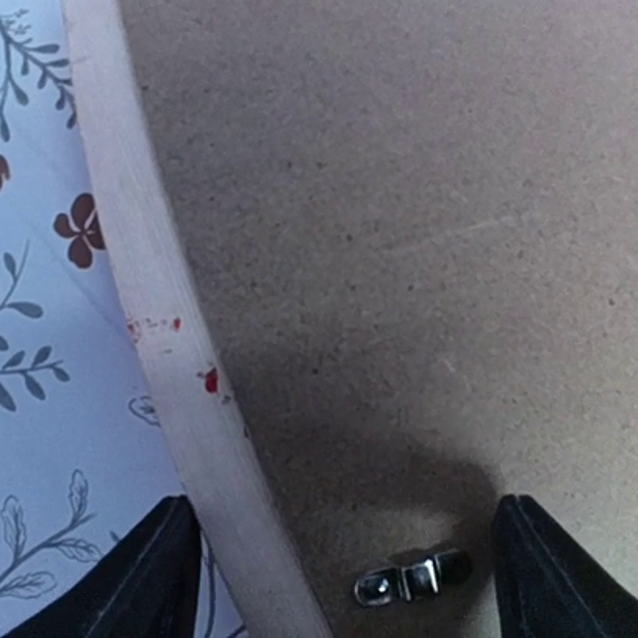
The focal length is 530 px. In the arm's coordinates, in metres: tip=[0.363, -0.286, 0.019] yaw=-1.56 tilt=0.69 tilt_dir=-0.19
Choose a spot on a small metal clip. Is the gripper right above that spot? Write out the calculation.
Small metal clip: pixel (410, 576)
Going straight down, the gripper lands at: (347, 525)
Gap right in the picture ≈ 0.012 m
Gap up in the picture ≈ -0.011 m
Picture right, in the arm's axes = (cos(yaw), sin(yaw)) = (cos(-1.56), sin(-1.56)) = (0.011, -1.000)
Picture up, in the arm's axes = (-sin(yaw), cos(yaw)) = (1.000, 0.011)
Move = gap right * picture right + gap up * picture up = 0.012 * (0.011, -1.000) + (-0.011) * (1.000, 0.011) = (-0.011, -0.012) m
Target = tip + move = (0.363, -0.286) + (-0.011, -0.012) = (0.352, -0.298) m
Length of the move = sqrt((-0.011)^2 + (-0.012)^2) = 0.016 m
Lined up (within 0.02 m)? 0.016 < 0.02, so yes
